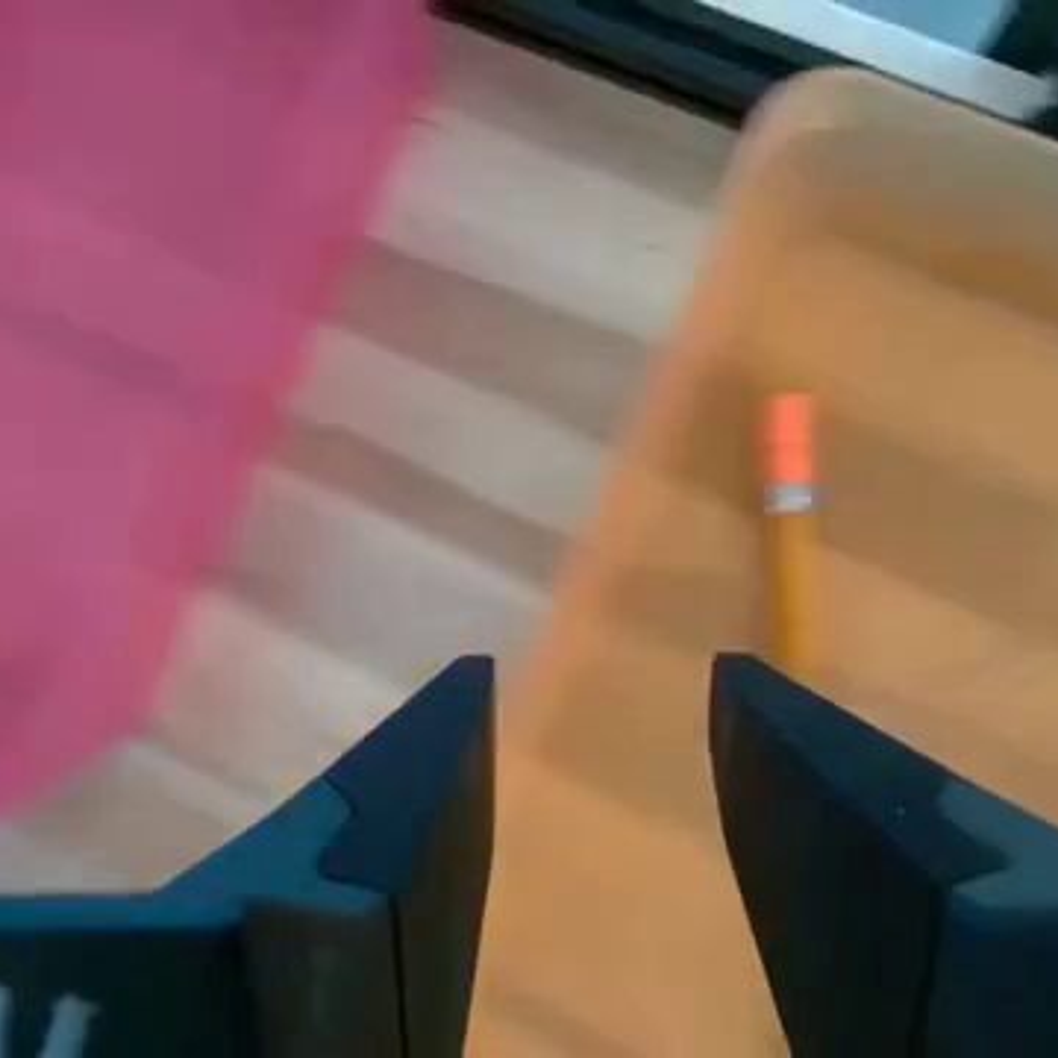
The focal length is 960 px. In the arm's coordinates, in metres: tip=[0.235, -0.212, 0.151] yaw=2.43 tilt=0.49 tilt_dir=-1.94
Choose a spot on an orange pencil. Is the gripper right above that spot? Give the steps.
Orange pencil: pixel (792, 559)
Where the gripper would land: (663, 654)
Gap right in the picture: about 0.035 m
Gap up in the picture: about 0.025 m
Picture right, in the arm's axes = (cos(yaw), sin(yaw)) = (cos(2.43), sin(2.43)) = (-0.757, 0.653)
Picture up, in the arm's axes = (-sin(yaw), cos(yaw)) = (-0.653, -0.757)
Move = gap right * picture right + gap up * picture up = 0.035 * (-0.757, 0.653) + 0.025 * (-0.653, -0.757) = (-0.043, 0.004) m
Target = tip + move = (0.235, -0.212) + (-0.043, 0.004) = (0.192, -0.208) m
Length of the move = sqrt((-0.043)^2 + 0.004^2) = 0.043 m
Lined up (within 0.02 m)? 0.043 >= 0.02, so no
